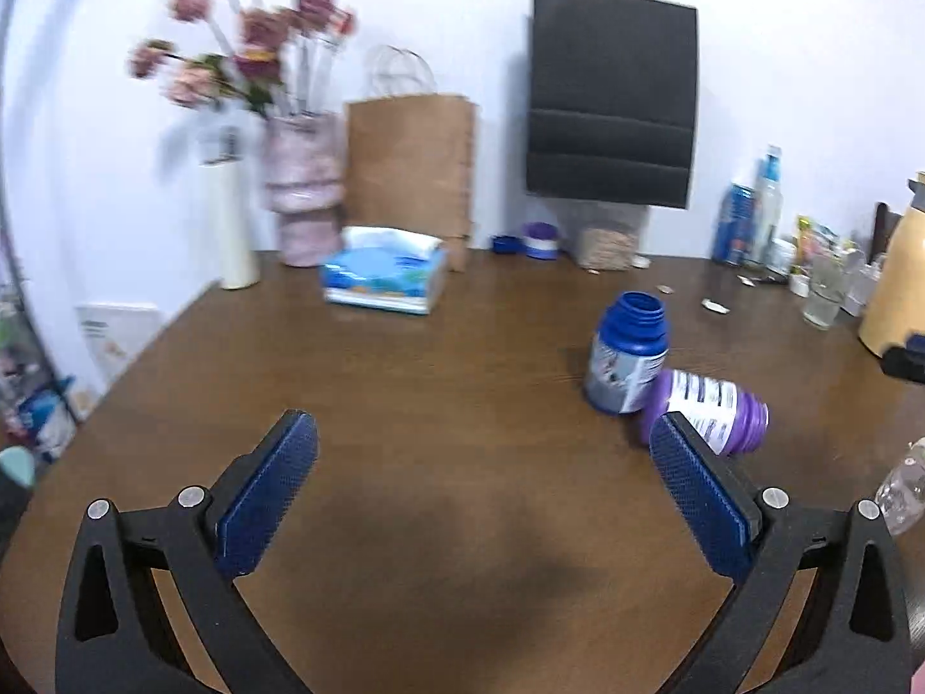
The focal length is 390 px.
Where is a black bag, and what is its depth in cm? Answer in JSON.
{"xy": [614, 103], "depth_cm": 47.6}
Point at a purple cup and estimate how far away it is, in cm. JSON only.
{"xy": [716, 411], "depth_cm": 24.5}
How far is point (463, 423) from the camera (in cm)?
31.1
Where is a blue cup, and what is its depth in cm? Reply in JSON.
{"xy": [628, 354], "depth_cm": 29.3}
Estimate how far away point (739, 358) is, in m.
0.401
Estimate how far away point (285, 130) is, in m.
0.470
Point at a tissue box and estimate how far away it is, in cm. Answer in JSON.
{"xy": [386, 276], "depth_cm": 44.4}
